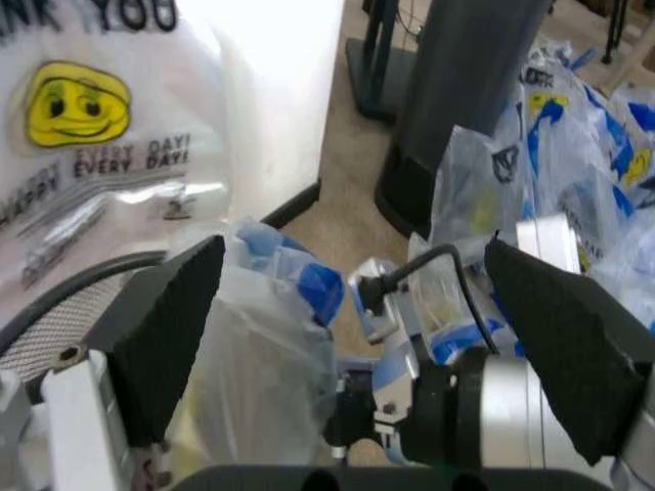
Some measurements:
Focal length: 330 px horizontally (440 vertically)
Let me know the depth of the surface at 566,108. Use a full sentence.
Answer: From where the picture was taken, the surface at 566,108 is about 61.3cm away.
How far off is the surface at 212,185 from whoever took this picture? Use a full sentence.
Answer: The image puts the surface at 212,185 at a depth of 48.1cm.
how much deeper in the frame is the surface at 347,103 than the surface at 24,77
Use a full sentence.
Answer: The surface at 347,103 sits deeper in the scene than the surface at 24,77, by 94.7cm.
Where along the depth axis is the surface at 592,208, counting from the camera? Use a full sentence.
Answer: The surface at 592,208 is at a depth of 57.9cm.
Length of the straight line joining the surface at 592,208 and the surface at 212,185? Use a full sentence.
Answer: As the crow flies, the surface at 592,208 to the surface at 212,185 is 64.0cm.
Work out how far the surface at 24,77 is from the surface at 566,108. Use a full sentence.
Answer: The distance separating the surface at 24,77 and the surface at 566,108 is roughly 80.0cm.
